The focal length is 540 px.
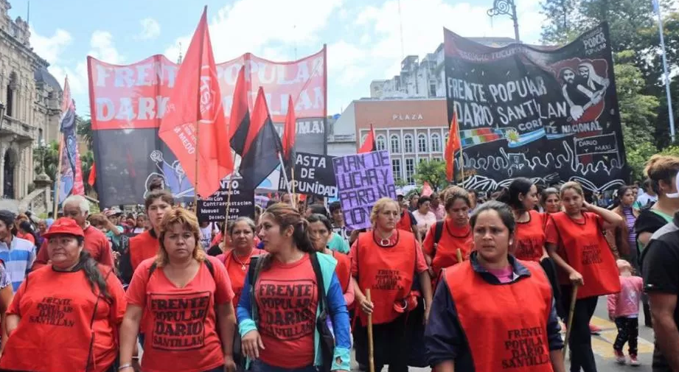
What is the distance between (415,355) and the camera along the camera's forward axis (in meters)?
4.67

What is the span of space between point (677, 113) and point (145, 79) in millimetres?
30816

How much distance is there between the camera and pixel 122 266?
15.1 ft

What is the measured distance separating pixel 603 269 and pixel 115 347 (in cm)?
393

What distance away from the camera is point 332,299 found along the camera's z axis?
3292 millimetres

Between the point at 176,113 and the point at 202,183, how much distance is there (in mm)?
1006

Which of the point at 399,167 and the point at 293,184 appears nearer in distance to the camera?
the point at 293,184

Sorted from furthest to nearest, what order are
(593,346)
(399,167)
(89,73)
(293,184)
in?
(399,167) → (89,73) → (293,184) → (593,346)

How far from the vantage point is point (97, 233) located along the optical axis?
15.4 ft

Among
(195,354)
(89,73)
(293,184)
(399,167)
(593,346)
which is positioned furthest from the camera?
(399,167)

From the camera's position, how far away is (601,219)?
4764mm

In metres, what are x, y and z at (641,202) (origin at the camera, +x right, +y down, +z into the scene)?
(4.49, 0.24, 7.99)

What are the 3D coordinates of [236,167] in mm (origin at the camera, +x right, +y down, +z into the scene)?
(-2619, -468, 13638)

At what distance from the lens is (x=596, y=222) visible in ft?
15.7

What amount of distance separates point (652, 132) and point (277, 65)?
24.5m

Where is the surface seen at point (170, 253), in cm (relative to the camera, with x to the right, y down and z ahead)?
(-103, 41, 327)

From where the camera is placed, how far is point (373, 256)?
462 cm

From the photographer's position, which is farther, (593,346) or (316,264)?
(593,346)

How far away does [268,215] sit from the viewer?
3361mm

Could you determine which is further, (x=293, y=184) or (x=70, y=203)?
(x=293, y=184)

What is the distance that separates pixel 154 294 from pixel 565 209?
3521 mm

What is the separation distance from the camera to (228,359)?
10.9 feet

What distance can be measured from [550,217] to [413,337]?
5.31 feet
